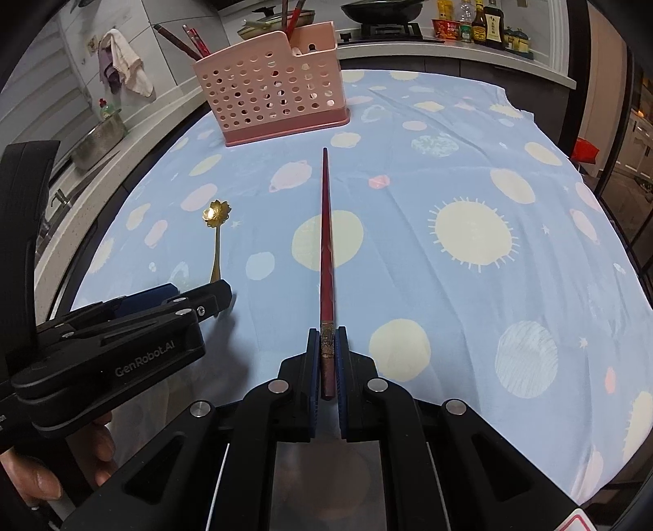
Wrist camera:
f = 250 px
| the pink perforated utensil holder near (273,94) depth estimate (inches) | 9.9 |
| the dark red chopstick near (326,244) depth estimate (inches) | 6.6 |
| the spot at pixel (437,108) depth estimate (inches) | 11.2 |
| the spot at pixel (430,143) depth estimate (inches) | 9.0 |
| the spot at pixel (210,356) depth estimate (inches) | 5.7 |
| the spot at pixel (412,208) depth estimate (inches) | 7.1 |
